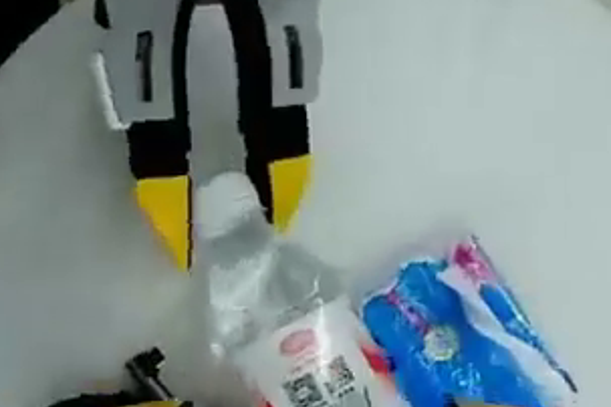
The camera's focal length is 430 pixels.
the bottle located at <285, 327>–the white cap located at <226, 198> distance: 6.0 cm
